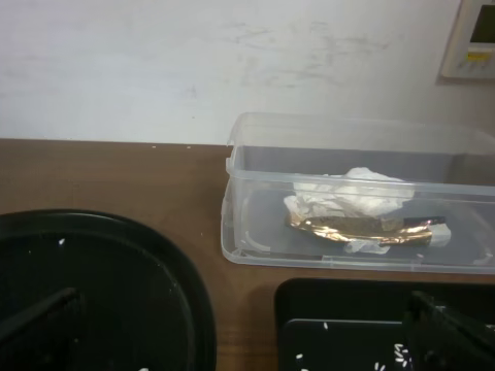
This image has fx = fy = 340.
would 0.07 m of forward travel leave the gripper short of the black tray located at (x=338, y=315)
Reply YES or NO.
YES
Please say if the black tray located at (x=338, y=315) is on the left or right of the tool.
Pretty sure it's right.
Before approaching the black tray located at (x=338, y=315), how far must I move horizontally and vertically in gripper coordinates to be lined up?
It's 0.083 m right and 0.155 m down in the gripper's frame.
